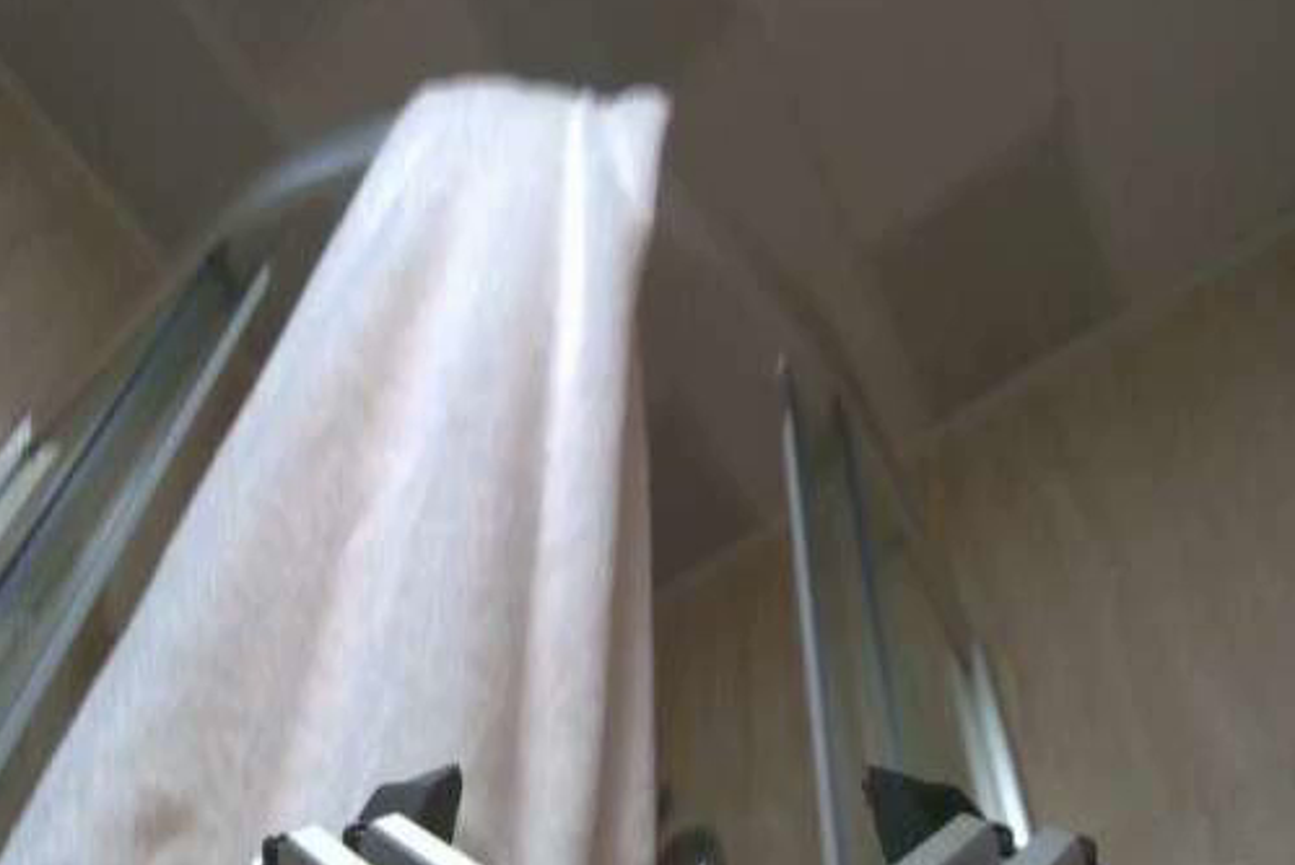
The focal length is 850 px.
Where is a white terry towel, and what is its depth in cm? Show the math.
Location: (400, 588)
Endpoints: (167, 553), (652, 818)
Size in the image = sqrt((652 - 167)**2 + (818 - 553)**2) = 553 px
True size ~ 22.6 cm
Distance from the camera = focal length * true size / size in the image = 850 * 22.6 / 553 = 34.7 cm
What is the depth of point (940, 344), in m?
1.262
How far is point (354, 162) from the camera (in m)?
0.783
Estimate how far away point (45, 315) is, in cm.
109.9
